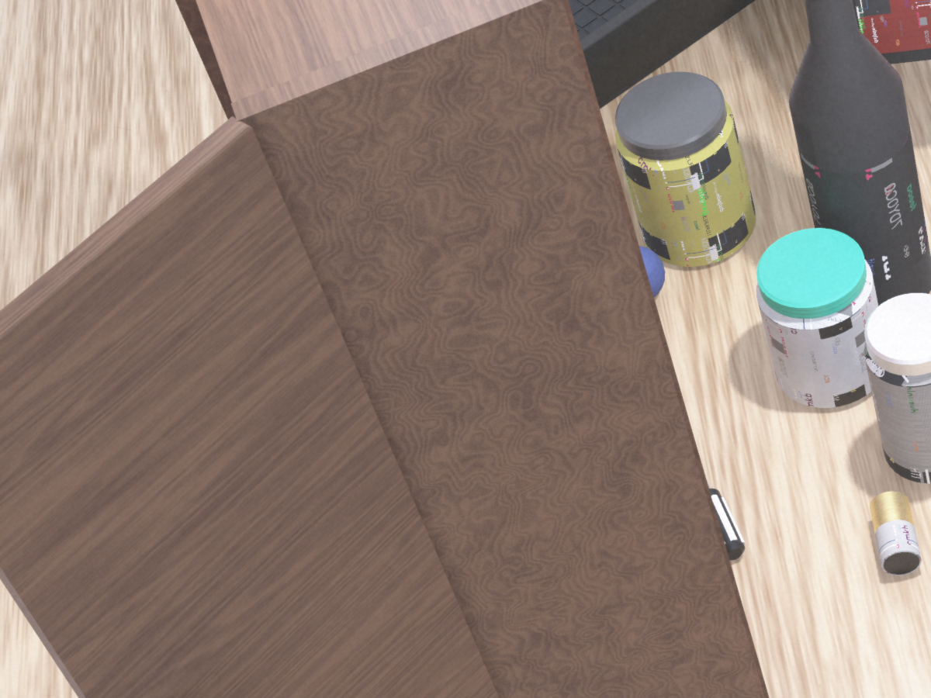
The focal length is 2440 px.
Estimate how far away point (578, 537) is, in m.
1.357
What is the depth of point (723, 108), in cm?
173.5
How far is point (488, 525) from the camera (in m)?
1.329
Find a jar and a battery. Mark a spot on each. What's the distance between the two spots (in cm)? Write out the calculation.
Jar: pixel (817, 316), depth ≈ 162.1 cm
Battery: pixel (895, 533), depth ≈ 157.7 cm
Difference across the image ≈ 14.8 cm
Depth difference = 162.1 − 157.7 = 4.4 cm
Total distance = √(difference across the image² + depth difference²) = √(14.8² + 4.4²) = 15.4 cm
